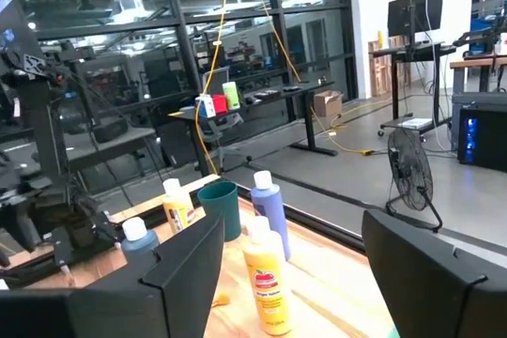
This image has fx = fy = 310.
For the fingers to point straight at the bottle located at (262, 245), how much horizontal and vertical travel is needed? Left: 20 mm, down: 156 mm
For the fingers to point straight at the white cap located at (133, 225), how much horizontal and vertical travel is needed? Left: 200 mm, down: 165 mm
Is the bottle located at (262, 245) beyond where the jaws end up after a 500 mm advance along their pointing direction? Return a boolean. False
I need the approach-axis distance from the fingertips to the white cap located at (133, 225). 270 mm
